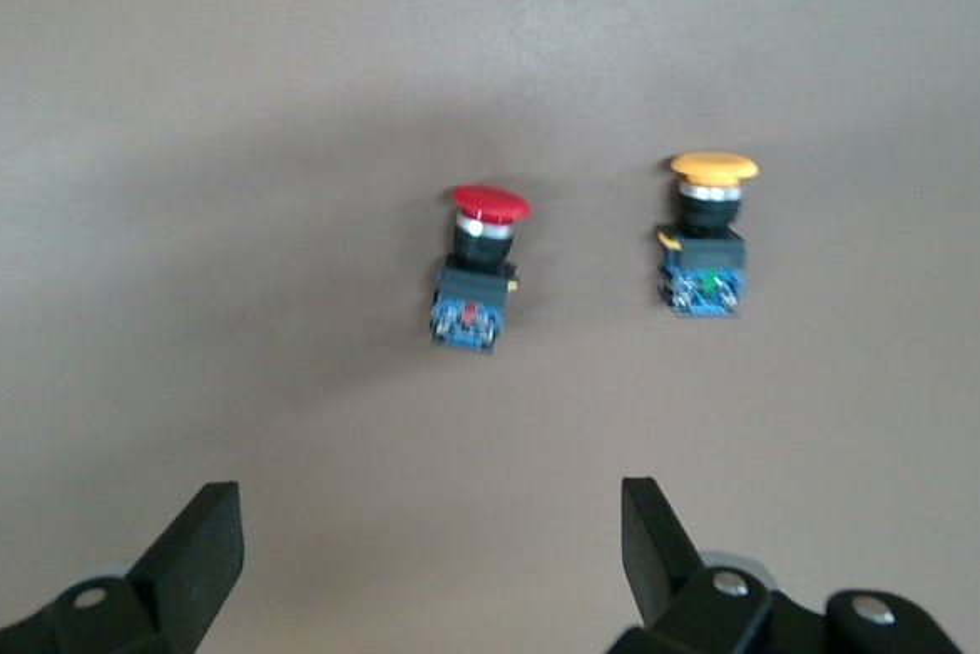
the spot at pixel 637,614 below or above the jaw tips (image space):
below
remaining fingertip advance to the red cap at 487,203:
14.9 centimeters
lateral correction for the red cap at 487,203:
right
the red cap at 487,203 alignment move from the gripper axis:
1.9 centimeters right, 6.7 centimeters up
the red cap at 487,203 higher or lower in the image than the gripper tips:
higher
